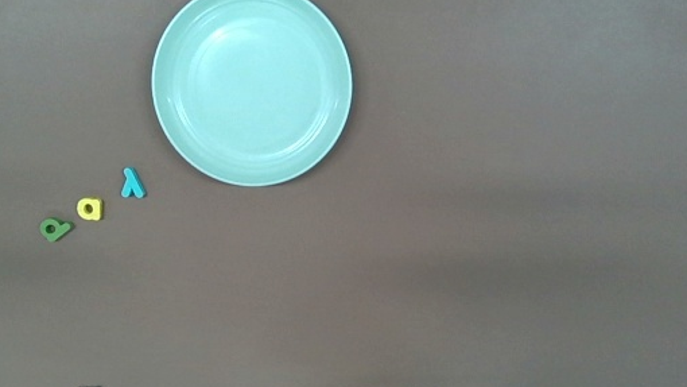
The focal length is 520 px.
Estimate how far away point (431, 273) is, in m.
0.593
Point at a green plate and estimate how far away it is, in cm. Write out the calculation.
Position in the image: (252, 84)
Edges: (179, 11), (325, 157)
Size in pixels = √((325 - 179)² + (157 - 11)²) = 206 px
True size ≈ 20.0 cm
Distance = focal length × true size / size in pixels = 520 × 20.0 / 206 = 50.5 cm
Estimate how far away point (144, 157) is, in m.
0.561
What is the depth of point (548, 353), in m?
0.620
